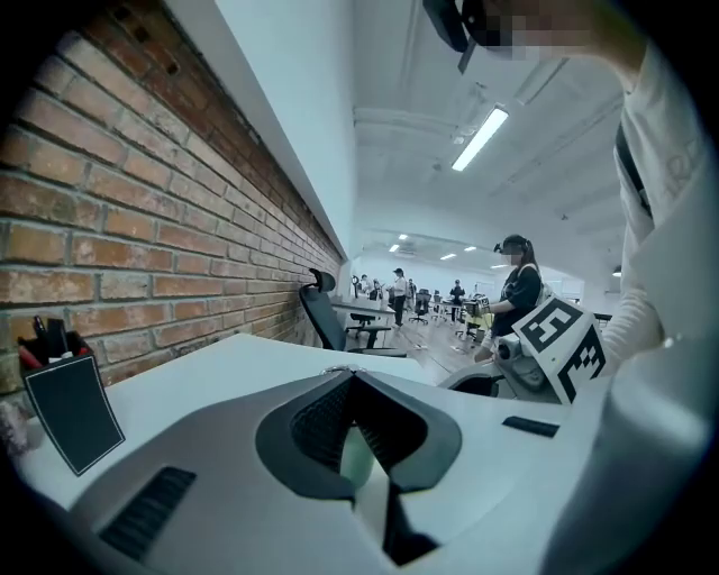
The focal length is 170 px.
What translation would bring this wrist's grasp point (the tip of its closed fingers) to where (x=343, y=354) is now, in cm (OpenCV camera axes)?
(-5.6, 15.7, 40.5)

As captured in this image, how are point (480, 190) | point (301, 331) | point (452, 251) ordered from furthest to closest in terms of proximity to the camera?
point (452, 251), point (480, 190), point (301, 331)

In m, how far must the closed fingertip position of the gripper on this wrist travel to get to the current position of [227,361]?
0.415

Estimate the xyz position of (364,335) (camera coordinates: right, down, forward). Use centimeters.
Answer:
(12.2, 92.7, 325.9)

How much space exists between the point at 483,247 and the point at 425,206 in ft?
5.362

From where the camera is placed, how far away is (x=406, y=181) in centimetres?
307.0

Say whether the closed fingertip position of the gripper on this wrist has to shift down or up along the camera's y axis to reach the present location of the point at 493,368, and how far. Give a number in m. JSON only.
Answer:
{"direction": "down", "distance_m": 0.039}

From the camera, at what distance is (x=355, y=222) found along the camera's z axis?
3229mm

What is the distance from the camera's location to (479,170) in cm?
242.7

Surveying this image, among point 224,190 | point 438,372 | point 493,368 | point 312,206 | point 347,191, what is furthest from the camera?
point 438,372

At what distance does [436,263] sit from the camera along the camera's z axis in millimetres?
4675

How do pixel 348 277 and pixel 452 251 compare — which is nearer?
pixel 348 277

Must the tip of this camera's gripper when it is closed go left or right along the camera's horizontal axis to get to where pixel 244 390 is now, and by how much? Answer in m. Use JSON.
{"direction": "left", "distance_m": 0.223}

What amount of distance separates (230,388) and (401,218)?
353.8 cm

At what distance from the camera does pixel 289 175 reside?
2.228 feet

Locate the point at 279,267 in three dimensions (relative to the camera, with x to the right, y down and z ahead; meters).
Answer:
(-0.419, -0.108, 0.849)

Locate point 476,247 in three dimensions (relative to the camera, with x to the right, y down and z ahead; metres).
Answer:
(2.679, -0.919, 3.330)

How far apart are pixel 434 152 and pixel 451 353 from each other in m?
3.557

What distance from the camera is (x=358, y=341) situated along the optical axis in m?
2.980

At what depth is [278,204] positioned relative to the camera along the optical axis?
28.56 inches

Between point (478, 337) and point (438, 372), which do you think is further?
point (478, 337)

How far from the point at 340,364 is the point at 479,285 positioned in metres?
5.666

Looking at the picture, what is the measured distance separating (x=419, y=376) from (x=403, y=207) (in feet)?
11.183

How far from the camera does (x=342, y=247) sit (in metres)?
2.153

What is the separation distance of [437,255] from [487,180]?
7.802 ft

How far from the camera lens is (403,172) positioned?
276.8 centimetres

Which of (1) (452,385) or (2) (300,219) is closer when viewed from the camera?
(1) (452,385)
